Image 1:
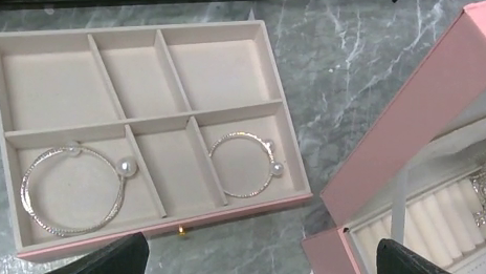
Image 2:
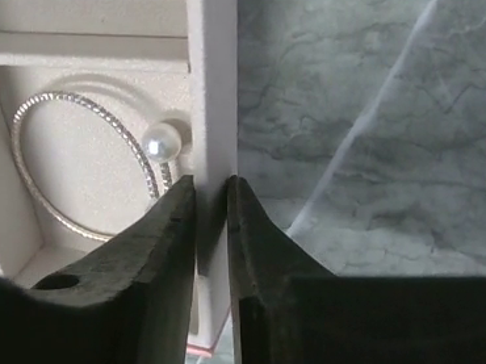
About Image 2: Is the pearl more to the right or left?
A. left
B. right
A. left

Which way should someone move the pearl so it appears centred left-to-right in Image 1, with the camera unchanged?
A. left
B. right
B. right

